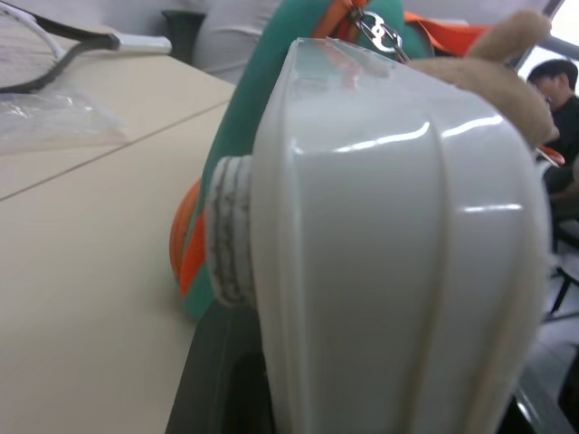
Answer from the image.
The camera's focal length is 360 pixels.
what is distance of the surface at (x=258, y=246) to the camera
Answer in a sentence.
The camera is 54 mm from the surface at (x=258, y=246).
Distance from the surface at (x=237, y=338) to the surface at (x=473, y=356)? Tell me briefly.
39 mm
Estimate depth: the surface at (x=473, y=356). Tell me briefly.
About 55 mm.
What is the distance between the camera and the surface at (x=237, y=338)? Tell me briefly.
Roughly 63 mm.
